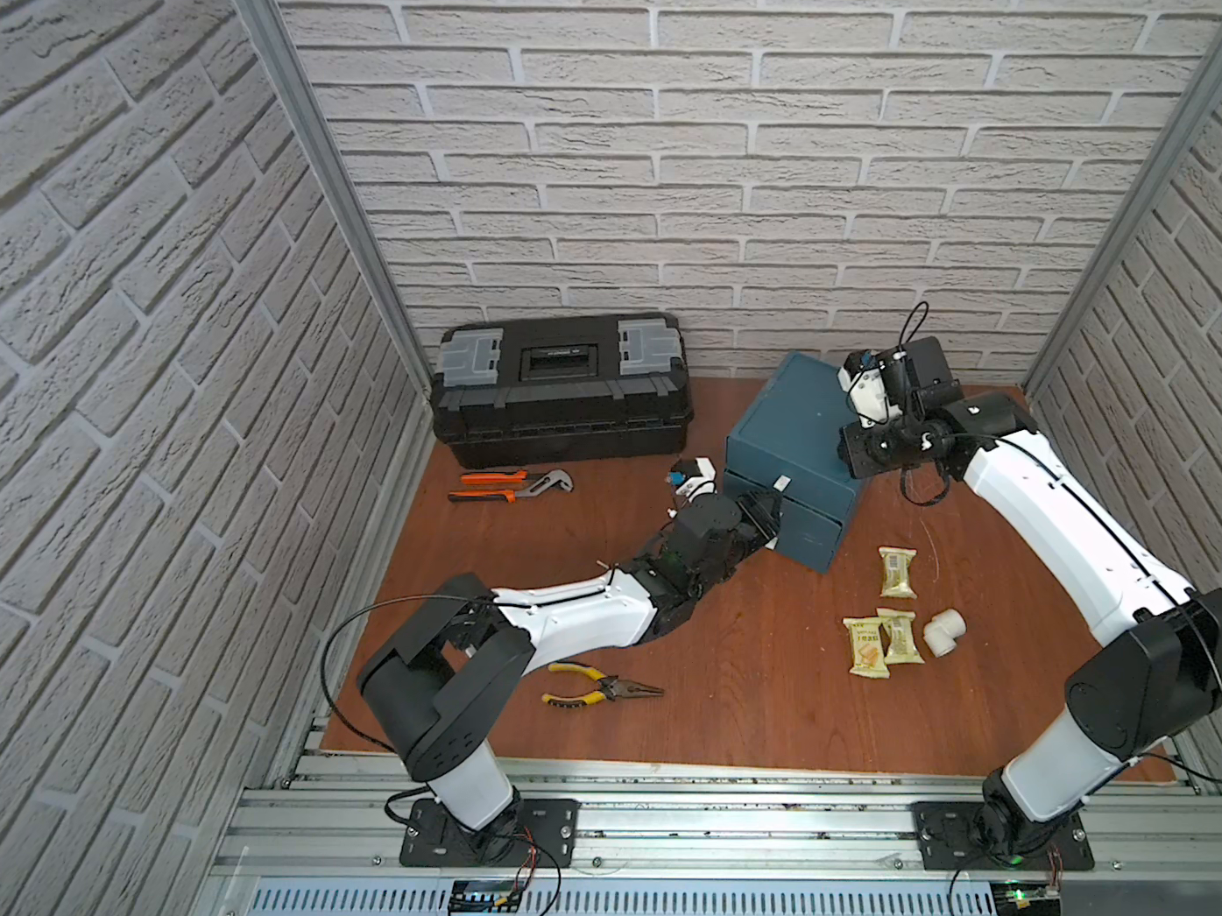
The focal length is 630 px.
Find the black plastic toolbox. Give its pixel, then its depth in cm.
(584, 388), 98.8 cm
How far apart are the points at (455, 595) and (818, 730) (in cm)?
55.8
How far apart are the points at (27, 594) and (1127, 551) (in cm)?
87.7
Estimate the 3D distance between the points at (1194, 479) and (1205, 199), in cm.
37.7
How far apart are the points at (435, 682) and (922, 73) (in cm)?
90.6
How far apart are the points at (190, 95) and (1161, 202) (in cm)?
125.3
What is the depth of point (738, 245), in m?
1.048
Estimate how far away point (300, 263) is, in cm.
87.7
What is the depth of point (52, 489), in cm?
53.7
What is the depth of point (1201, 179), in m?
0.859
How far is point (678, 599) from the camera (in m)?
0.663
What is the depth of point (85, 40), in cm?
55.7
